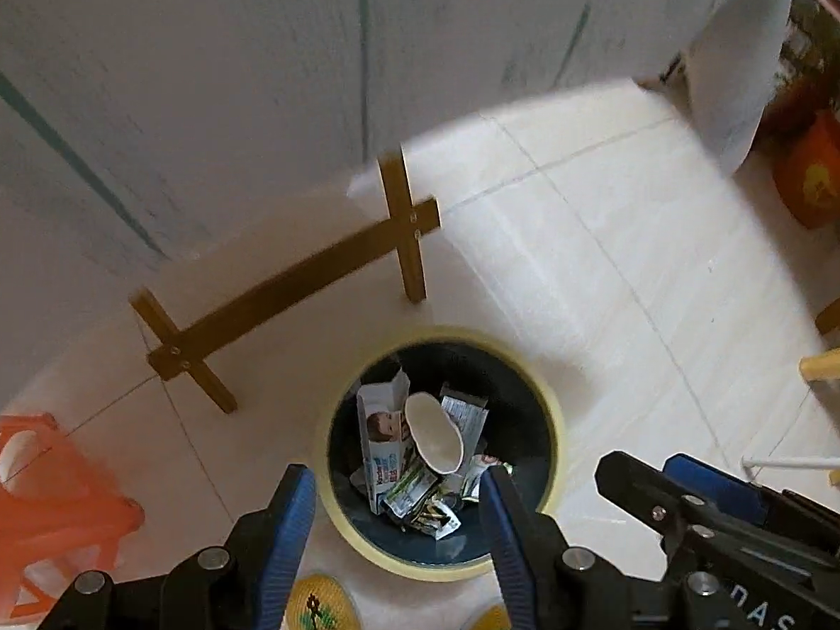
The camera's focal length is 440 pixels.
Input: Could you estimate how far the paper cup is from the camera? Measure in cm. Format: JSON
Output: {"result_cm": 49.7}
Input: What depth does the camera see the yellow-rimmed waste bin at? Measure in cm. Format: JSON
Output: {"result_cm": 39.7}
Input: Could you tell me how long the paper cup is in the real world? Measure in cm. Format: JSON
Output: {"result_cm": 10.5}
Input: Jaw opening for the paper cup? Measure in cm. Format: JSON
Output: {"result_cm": 5.0}
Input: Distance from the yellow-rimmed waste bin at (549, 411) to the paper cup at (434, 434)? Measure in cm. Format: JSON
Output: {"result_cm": 14.7}
